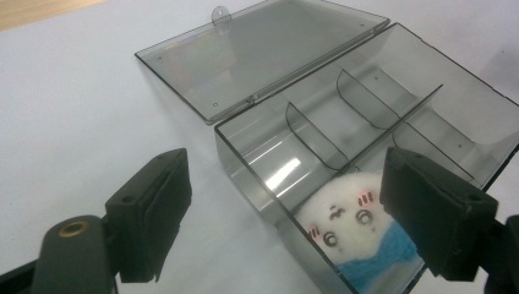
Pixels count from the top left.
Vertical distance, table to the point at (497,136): 0.7 inches
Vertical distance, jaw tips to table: 2.8 inches
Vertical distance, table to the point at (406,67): 0.8 inches
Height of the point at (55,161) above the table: 0.0 inches
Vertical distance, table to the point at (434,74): 1.2 inches
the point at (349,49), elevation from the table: 1.8 inches
